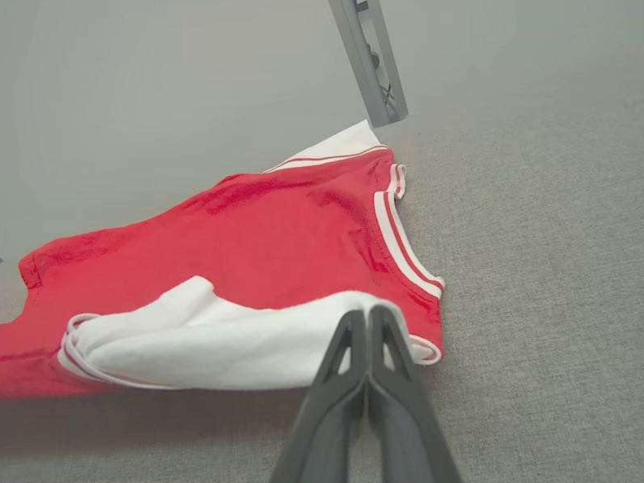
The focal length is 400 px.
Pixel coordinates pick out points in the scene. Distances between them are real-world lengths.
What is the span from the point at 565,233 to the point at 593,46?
56.5cm

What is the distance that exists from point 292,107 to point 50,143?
0.478 meters

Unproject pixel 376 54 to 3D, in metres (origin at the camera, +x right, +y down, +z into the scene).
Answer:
(0.093, -0.312, 0.700)

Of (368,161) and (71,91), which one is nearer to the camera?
(368,161)

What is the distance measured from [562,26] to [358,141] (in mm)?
467

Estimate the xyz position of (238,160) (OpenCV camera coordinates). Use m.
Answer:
(-0.160, -0.156, 0.823)

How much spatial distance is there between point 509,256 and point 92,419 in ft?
1.018

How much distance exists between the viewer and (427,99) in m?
0.725

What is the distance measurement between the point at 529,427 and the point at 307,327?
0.127 m

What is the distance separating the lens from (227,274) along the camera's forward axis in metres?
0.335

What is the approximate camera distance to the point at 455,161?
0.348 m

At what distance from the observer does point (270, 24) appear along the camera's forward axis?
68.4cm

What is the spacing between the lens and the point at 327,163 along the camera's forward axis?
0.391 m

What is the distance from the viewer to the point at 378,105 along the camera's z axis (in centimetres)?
74.6

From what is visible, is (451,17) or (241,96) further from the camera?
(241,96)

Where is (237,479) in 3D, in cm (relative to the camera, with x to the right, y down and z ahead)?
(-4.7, 13.0, 21.2)

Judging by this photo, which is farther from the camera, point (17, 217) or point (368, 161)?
point (17, 217)

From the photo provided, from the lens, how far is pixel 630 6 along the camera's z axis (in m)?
0.583

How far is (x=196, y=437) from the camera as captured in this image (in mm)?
241

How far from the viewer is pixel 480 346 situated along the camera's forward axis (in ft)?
0.679

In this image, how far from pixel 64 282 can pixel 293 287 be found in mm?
298

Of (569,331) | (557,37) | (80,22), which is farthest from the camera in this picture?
(80,22)

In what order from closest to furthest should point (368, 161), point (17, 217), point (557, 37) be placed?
point (368, 161) < point (557, 37) < point (17, 217)
